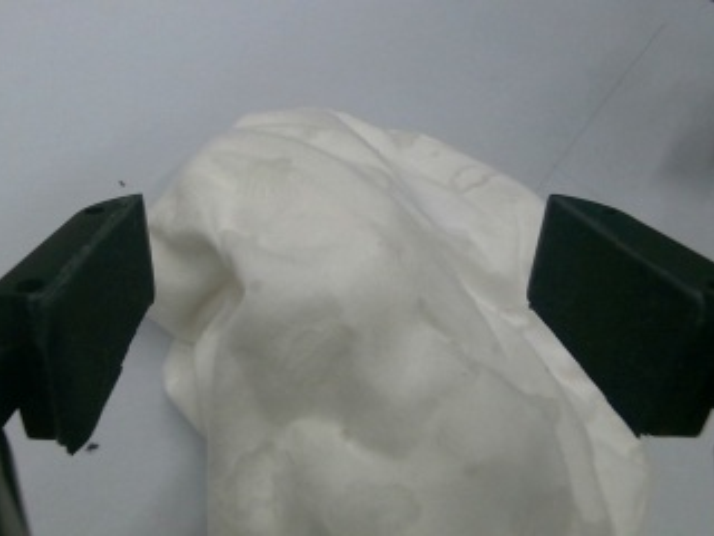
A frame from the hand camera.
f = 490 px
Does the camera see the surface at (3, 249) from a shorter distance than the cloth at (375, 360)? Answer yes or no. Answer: no
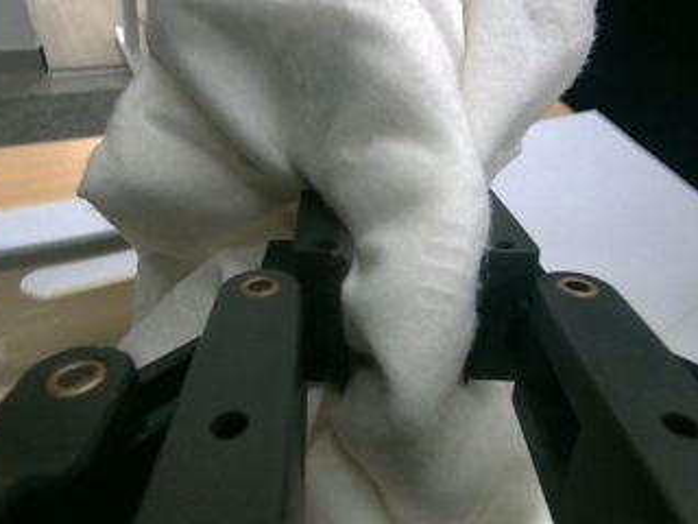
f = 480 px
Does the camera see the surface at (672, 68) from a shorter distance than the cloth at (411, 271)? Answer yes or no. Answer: no
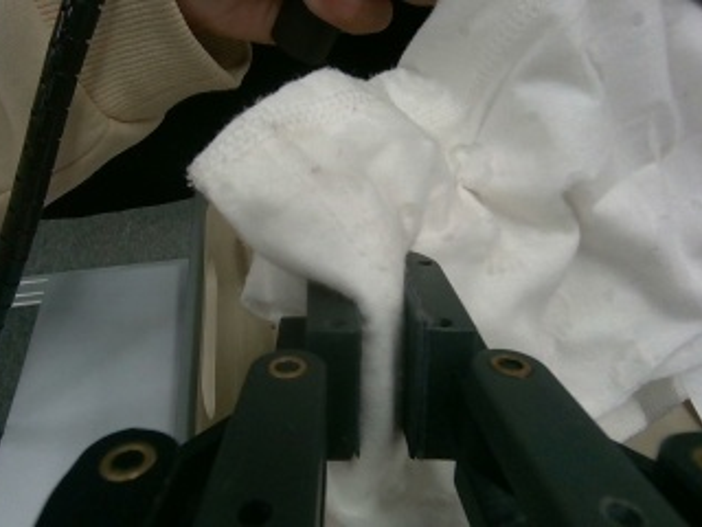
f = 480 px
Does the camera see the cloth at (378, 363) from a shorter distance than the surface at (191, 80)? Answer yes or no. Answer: yes
